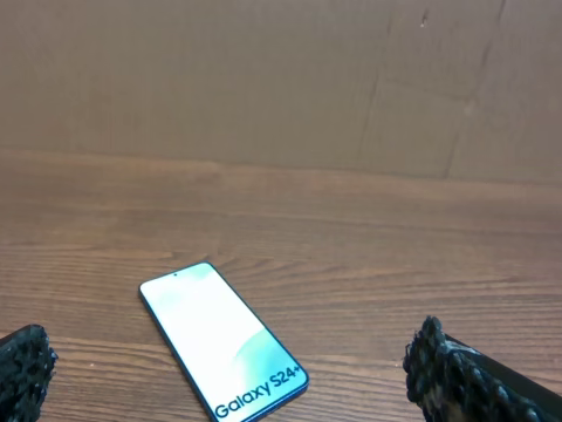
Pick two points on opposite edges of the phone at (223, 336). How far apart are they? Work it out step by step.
Real size ≈ 7.3 cm
Opposite edges: (179, 363), (257, 317)
Size in pixels = √((257 - 179)² + (363 - 317)²) = 91 px
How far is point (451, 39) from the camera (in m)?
0.52
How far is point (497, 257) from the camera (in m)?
0.43
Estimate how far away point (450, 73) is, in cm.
54.6
